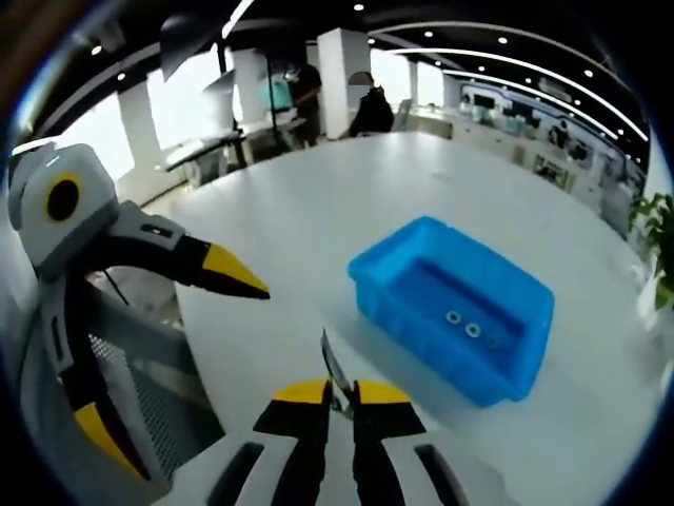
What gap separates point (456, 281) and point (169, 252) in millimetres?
259

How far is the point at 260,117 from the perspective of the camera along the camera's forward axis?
2900 mm

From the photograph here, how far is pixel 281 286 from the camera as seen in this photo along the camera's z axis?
0.242m

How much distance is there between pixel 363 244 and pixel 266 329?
0.160 m

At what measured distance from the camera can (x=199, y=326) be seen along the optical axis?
0.204 meters

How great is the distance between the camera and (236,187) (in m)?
0.491

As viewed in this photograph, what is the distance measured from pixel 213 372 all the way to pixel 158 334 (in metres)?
0.072

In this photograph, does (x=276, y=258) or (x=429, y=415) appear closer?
(x=429, y=415)

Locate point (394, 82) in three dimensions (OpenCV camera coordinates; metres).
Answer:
(1.076, -3.684, 3.136)

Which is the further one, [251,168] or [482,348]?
[251,168]

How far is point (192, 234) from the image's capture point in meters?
0.345

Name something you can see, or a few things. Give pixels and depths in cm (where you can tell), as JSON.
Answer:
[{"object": "tweezers", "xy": [333, 369]}, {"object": "blue container", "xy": [454, 312], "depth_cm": 19.6}]

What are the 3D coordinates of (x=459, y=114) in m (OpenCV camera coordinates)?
(2.533, -3.294, 3.350)

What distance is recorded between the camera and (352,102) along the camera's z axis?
8.802 ft

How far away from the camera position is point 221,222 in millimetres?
361

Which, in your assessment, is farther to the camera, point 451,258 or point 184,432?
point 451,258

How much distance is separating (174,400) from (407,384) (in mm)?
203

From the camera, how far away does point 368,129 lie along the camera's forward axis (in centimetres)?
158.2
